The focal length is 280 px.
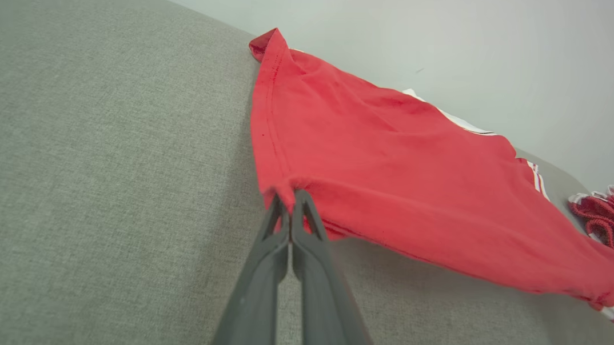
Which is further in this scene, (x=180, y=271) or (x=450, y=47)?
(x=450, y=47)

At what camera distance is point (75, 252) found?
0.131 meters

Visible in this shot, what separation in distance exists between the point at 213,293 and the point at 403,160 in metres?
0.197

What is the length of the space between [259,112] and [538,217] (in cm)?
30.1

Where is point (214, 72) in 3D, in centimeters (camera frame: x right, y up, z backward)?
(-8.6, 9.4, -25.6)

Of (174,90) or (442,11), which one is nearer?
(174,90)

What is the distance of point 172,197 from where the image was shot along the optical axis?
0.165 meters

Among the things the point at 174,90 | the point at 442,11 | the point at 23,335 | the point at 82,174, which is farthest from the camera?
the point at 442,11

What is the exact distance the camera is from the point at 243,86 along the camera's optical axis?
0.259 m

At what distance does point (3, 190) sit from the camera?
13.1 centimetres

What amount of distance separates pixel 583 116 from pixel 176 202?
0.868 m

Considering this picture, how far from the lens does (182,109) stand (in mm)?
209

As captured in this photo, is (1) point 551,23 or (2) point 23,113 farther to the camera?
(1) point 551,23

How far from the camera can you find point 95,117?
175 mm

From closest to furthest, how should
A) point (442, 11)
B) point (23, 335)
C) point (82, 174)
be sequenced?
point (23, 335) < point (82, 174) < point (442, 11)

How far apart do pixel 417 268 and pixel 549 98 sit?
0.642 metres

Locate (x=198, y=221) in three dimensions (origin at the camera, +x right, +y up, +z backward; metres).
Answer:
(-0.064, -0.029, -0.163)

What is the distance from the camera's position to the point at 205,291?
0.477 ft

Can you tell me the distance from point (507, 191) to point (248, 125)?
26.9 centimetres

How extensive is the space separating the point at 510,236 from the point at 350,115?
0.173 meters

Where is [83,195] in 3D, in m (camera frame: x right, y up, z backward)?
(-0.125, -0.013, -0.146)

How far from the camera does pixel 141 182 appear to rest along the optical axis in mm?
163

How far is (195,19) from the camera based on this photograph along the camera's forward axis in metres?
0.322
